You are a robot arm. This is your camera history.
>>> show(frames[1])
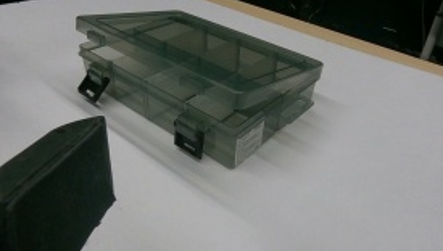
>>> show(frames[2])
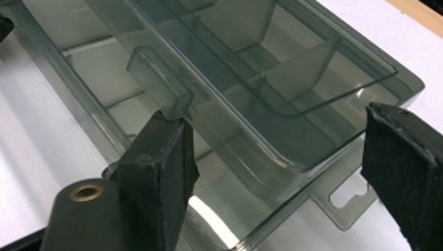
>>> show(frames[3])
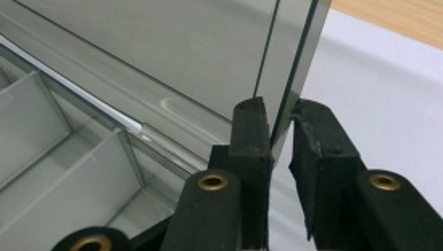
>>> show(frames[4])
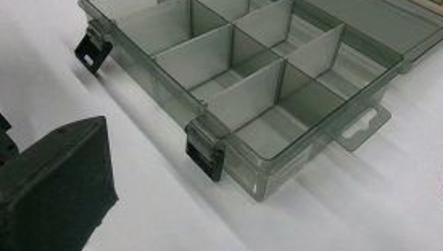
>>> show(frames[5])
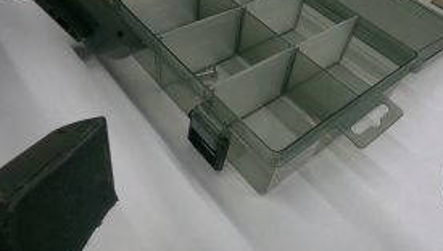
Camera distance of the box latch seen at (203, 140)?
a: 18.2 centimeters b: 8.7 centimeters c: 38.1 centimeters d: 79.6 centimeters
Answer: a
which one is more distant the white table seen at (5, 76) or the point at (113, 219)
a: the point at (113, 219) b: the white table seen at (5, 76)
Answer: b
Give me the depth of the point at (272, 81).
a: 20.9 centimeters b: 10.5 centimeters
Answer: a
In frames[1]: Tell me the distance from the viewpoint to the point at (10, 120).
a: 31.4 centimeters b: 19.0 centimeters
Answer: a
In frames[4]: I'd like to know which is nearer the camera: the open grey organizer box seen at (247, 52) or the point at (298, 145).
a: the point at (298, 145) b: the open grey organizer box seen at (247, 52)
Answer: a
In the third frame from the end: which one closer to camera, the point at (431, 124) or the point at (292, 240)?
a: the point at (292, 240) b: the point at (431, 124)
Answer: a
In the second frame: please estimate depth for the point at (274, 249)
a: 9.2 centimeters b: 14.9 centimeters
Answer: b
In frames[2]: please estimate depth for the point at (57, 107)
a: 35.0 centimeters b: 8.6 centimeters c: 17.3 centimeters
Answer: c
